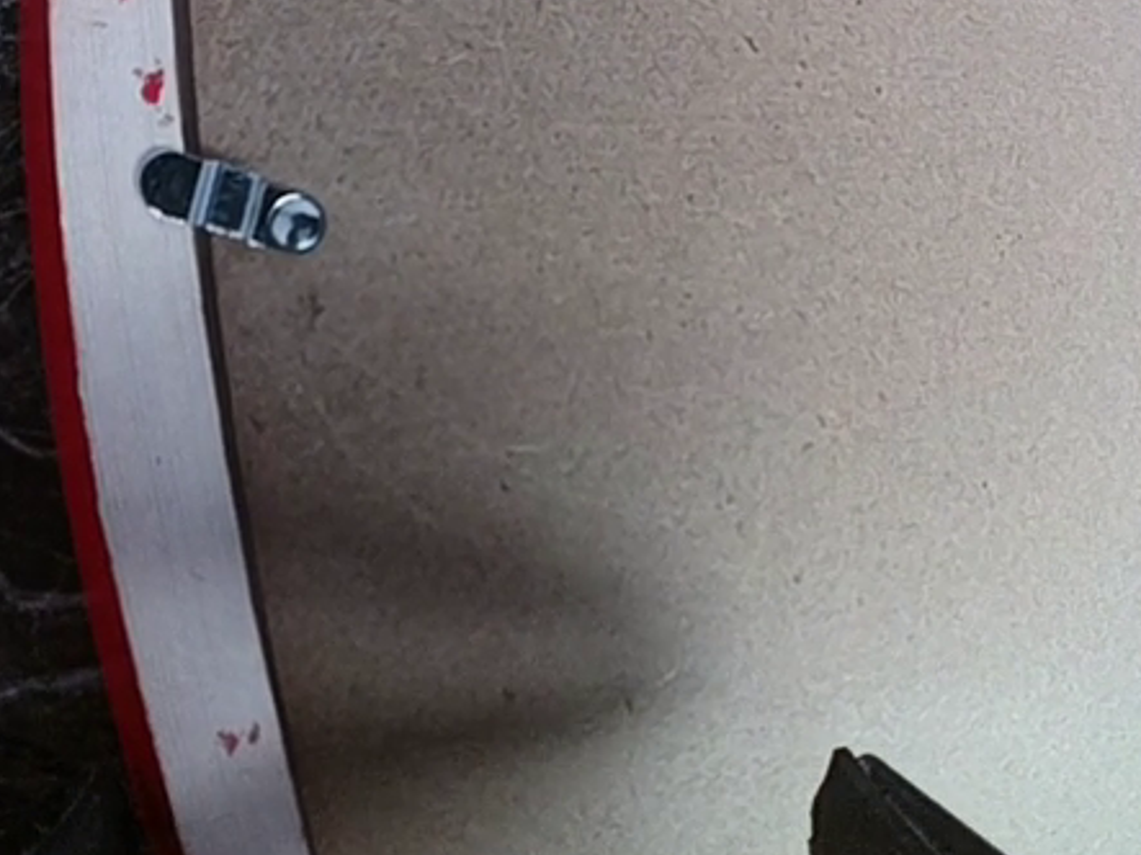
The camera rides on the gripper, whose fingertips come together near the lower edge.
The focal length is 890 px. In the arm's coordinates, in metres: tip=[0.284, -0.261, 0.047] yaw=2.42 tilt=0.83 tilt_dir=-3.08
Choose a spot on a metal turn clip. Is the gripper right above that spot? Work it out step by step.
Metal turn clip: pixel (212, 197)
Going straight down, the gripper lands at: (366, 770)
Offset right in the picture ≈ -0.021 m
Offset up in the picture ≈ 0.077 m
Picture right, in the arm's axes = (cos(yaw), sin(yaw)) = (cos(2.42), sin(2.42)) = (-0.751, 0.661)
Picture up, in the arm's axes = (-sin(yaw), cos(yaw)) = (-0.661, -0.751)
Move = offset right * picture right + offset up * picture up = -0.021 * (-0.751, 0.661) + 0.077 * (-0.661, -0.751) = (-0.035, -0.072) m
Goal = tip + move = (0.284, -0.261) + (-0.035, -0.072) = (0.249, -0.333) m
Distance to move = sqrt((-0.035)^2 + (-0.072)^2) = 0.080 m
Lined up (within 0.02 m)? 0.080 >= 0.02, so no
